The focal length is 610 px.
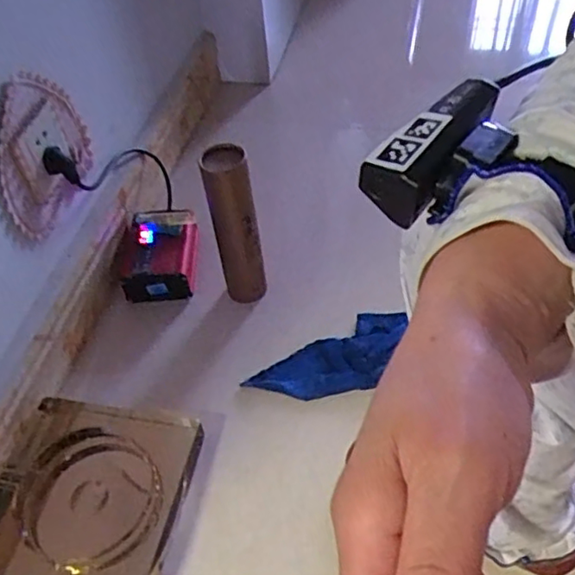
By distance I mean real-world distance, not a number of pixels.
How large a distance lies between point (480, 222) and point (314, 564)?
1.601ft

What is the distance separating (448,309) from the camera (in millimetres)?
206

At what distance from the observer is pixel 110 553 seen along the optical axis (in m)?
0.630

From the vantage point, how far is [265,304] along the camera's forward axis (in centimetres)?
84.1

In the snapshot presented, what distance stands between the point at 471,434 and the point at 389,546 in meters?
0.038

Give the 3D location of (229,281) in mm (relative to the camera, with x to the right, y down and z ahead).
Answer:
(-79, -8, 823)

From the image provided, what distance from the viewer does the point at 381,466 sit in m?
0.171

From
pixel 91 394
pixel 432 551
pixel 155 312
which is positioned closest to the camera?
pixel 432 551

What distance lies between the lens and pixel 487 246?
22.2 cm

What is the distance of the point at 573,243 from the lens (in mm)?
225

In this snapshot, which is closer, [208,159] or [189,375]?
[208,159]

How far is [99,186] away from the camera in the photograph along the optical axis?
823 millimetres

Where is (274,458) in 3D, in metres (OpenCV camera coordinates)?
(-0.014, 0.193, 0.682)

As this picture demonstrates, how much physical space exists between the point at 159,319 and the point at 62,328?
0.434ft

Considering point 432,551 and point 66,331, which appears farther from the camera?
point 66,331

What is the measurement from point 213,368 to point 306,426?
151 millimetres

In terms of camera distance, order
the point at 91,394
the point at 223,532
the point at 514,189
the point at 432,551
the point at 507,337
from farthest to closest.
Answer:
the point at 91,394 > the point at 223,532 > the point at 514,189 > the point at 507,337 > the point at 432,551

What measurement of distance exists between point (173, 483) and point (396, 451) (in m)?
0.560

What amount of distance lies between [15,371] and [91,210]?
23.9 cm

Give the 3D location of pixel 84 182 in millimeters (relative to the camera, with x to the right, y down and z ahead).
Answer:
(-263, -136, 784)

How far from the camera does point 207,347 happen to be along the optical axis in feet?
2.661

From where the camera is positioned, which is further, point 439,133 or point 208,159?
point 208,159

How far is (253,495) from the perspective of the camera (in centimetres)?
65.8
